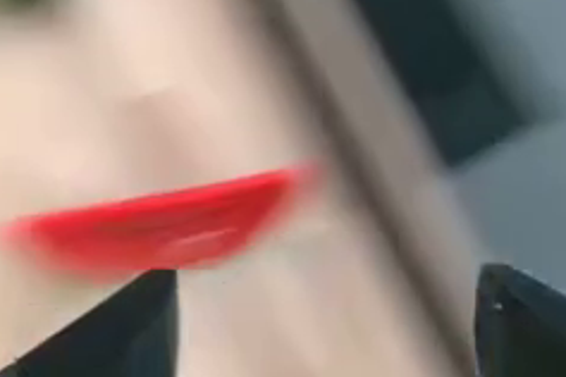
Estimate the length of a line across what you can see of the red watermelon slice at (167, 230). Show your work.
True span ~ 13.3 cm
Edges: (32, 256), (290, 208)
Span in the image = sqrt((290 - 32)**2 + (256 - 208)**2) = 262 px
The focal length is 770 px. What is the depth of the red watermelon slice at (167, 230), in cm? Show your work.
Depth = focal length * true span / span in the image = 770 * 13.3 / 262 = 39.1 cm
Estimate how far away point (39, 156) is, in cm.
44.1
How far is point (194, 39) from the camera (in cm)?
47.3
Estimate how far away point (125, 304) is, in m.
0.091
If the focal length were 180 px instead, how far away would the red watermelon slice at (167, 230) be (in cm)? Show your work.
Depth = focal length * true span / span in the image = 180 * 13.3 / 262 = 9.1 cm
